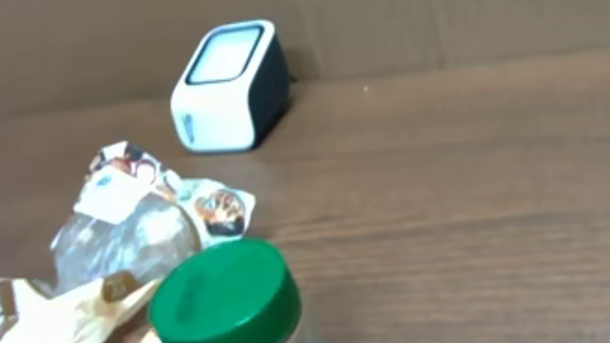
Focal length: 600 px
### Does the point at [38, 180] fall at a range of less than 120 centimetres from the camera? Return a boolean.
true

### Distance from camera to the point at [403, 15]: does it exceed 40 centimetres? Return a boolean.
true

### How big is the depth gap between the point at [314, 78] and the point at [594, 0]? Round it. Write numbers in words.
seventeen centimetres

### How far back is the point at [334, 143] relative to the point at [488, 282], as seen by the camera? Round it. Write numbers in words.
twenty-one centimetres

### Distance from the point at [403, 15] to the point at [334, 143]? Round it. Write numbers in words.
seventeen centimetres

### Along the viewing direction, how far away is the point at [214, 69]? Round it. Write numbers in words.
sixty centimetres

